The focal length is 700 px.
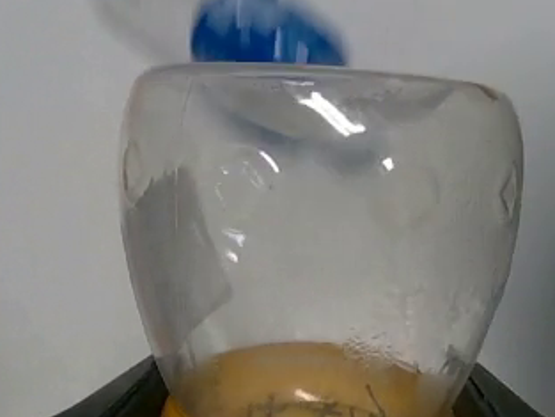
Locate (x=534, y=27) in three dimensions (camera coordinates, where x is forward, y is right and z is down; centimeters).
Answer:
(44.4, 16.4, -11.5)

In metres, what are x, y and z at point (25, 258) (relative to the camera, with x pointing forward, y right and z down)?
(0.411, -0.143, 0.029)

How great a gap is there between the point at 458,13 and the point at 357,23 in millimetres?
65

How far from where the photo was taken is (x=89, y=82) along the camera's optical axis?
0.460 m

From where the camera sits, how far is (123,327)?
387 millimetres

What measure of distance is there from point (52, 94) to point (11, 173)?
0.057m

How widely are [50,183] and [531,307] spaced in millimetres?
288

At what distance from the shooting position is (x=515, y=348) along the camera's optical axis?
0.358 metres

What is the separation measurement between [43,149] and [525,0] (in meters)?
0.318

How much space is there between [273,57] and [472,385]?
28.2 centimetres

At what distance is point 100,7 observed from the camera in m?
0.484

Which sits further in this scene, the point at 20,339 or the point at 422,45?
the point at 422,45

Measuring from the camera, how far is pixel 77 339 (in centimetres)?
38.6

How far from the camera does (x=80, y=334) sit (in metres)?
0.387

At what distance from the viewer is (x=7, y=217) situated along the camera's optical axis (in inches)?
16.69

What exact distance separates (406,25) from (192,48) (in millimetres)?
142

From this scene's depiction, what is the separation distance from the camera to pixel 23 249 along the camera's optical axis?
41.4 centimetres

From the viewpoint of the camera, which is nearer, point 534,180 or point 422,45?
point 534,180

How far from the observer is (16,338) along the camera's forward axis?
0.390 meters

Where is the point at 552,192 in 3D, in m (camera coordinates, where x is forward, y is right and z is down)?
(0.394, 0.160, -0.010)
